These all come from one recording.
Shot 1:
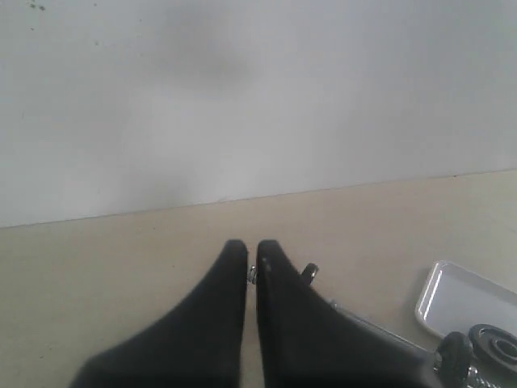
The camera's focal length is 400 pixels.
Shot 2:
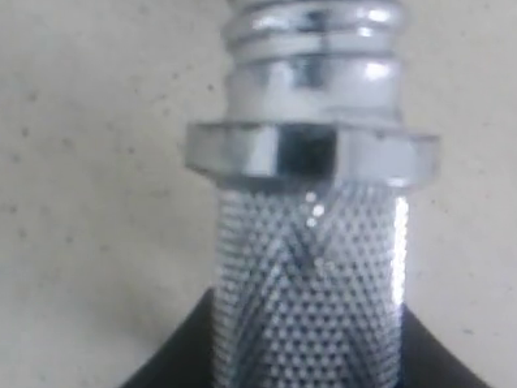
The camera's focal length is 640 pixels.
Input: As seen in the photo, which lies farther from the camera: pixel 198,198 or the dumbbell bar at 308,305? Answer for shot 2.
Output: pixel 198,198
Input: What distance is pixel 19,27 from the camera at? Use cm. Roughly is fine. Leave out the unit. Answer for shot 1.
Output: 47
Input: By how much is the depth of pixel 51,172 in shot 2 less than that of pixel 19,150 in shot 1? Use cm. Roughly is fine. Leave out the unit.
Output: 42
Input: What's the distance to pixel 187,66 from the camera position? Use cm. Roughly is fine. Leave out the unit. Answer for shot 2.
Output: 13
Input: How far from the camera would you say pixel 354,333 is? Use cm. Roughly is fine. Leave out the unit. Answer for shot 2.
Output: 8
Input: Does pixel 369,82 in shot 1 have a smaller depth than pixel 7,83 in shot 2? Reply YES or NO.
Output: NO
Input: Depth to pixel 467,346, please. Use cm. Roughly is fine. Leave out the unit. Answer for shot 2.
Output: 15
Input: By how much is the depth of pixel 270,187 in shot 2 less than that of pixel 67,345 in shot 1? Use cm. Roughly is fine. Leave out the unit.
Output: 35
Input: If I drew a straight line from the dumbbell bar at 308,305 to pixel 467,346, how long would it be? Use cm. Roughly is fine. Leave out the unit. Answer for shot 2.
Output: 8
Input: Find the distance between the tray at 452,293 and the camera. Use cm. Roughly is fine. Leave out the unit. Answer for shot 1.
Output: 64
